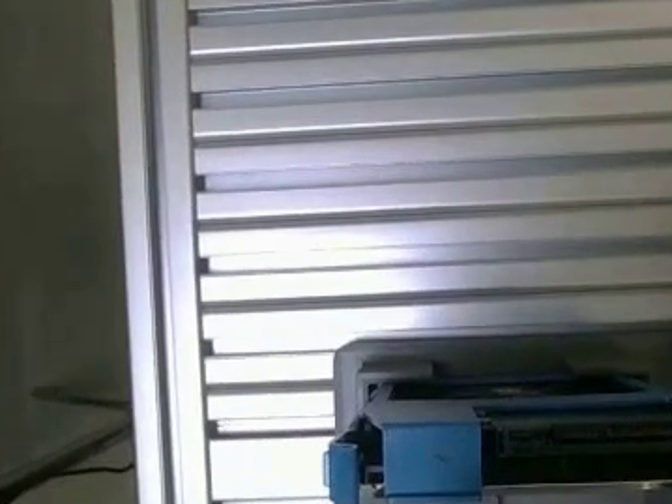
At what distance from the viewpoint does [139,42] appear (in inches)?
14.68

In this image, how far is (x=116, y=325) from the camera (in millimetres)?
1223

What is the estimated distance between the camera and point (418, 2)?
0.36 metres

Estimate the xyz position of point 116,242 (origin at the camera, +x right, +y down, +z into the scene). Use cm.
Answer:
(-35.3, -1.3, 122.9)

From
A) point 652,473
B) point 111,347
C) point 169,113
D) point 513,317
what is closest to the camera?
point 652,473

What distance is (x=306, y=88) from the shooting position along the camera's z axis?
0.36 metres

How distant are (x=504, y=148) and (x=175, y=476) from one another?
0.23 metres

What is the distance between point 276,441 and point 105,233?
0.95 meters

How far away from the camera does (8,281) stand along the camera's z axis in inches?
49.39

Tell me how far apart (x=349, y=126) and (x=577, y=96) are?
0.11m

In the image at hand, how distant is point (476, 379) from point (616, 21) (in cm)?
18.0

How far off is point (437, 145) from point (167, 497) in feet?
0.71

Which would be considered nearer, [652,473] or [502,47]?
[652,473]

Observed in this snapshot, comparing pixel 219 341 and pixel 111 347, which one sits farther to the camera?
pixel 111 347

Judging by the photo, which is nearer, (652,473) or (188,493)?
(652,473)

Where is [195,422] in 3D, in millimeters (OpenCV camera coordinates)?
(-68, 83, 361)

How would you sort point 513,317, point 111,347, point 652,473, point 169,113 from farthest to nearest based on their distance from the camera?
point 111,347
point 169,113
point 513,317
point 652,473

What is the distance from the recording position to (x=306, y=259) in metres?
0.36

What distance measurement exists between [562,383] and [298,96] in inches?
7.23

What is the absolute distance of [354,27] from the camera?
1.183 feet

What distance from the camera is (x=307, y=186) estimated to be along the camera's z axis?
361mm

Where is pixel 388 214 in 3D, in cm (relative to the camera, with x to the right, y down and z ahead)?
(2.5, -1.8, 35.5)

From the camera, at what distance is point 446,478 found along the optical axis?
0.614 ft
